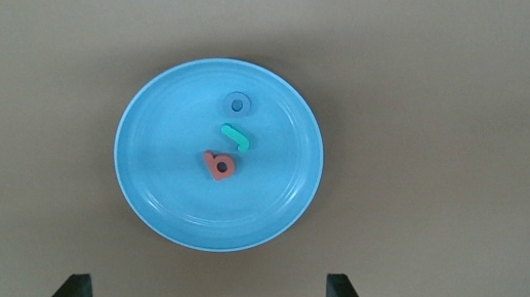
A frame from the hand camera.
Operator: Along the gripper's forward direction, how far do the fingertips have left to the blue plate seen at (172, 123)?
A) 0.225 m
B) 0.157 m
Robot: A) 0.225 m
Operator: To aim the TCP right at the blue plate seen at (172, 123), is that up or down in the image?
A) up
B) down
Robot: A) up
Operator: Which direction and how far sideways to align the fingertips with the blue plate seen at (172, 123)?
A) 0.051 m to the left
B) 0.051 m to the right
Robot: A) 0.051 m to the left
